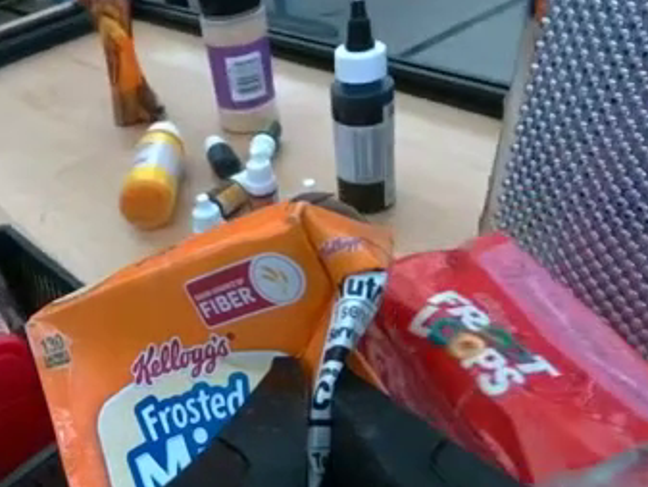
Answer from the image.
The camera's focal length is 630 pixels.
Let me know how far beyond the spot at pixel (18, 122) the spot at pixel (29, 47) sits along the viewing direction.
0.161 metres
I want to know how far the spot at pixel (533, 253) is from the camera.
0.225 metres
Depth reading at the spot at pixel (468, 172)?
0.417 metres
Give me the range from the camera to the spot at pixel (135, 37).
0.734 metres
